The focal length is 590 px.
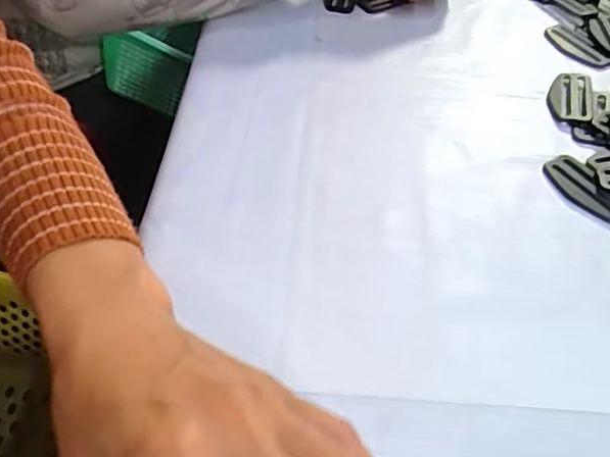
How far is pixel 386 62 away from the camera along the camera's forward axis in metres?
0.46

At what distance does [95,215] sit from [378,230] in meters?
0.16

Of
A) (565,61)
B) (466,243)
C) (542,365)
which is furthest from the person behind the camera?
(565,61)

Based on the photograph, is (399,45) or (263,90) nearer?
(263,90)

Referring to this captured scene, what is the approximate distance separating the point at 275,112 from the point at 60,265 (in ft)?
0.71

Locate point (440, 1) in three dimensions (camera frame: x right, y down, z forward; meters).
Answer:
(0.120, -0.201, 0.527)

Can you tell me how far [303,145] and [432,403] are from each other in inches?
7.26

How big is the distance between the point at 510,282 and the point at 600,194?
99mm

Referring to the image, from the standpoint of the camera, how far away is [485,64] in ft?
1.53

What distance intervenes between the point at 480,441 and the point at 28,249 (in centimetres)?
20.8

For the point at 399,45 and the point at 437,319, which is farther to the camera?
the point at 399,45

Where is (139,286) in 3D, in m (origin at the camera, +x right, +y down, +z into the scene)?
(-0.066, 0.023, 0.233)

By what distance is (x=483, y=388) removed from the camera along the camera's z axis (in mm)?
278

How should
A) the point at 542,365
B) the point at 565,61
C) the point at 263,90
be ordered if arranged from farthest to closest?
1. the point at 565,61
2. the point at 263,90
3. the point at 542,365

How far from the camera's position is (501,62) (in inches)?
18.49

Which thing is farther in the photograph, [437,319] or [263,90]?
[263,90]

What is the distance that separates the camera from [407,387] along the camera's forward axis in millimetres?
275

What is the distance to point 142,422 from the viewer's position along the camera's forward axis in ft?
0.56

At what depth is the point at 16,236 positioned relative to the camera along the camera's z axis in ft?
0.80

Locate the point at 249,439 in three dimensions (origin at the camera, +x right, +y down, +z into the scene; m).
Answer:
(-0.016, 0.062, 0.175)

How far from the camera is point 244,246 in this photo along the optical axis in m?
0.33

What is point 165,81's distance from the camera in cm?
60.5

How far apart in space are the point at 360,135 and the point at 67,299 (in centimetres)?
23.2
